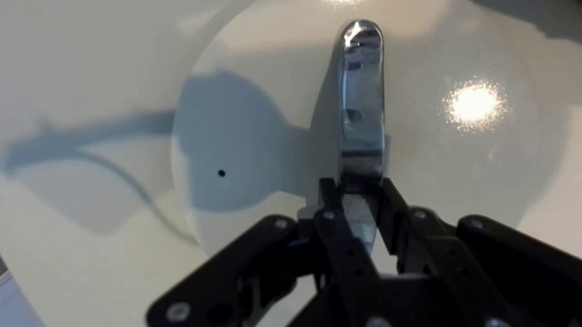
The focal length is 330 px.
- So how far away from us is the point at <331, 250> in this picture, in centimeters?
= 9.8
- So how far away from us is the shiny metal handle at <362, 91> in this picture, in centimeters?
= 15.8
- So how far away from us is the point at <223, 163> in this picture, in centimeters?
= 20.9
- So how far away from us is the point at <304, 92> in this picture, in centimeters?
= 19.2
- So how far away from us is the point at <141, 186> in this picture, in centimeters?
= 22.7
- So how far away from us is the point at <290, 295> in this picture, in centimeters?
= 24.9
